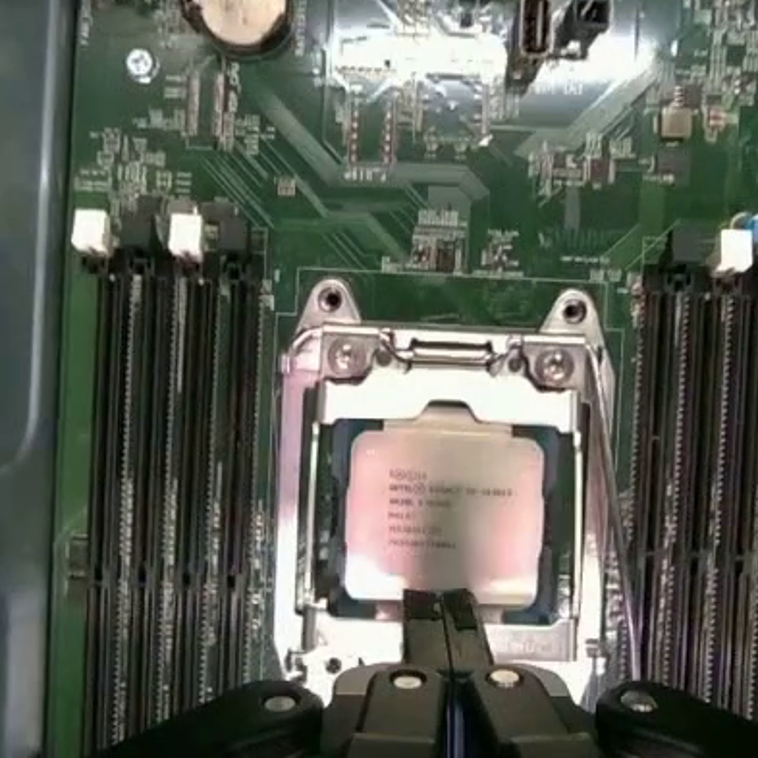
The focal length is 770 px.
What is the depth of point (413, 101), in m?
0.18
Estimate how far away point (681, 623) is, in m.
0.17
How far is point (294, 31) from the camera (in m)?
0.18
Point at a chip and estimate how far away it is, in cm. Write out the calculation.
Position in the image: (446, 488)
Edge pixels: (346, 505), (542, 513)
Span in pixels = √((542 − 346)² + (513 − 505)²) = 196 px
Real span ≈ 4.3 cm
Distance = focal length × real span / span in pixels = 770 × 4.3 / 196 = 16.9 cm
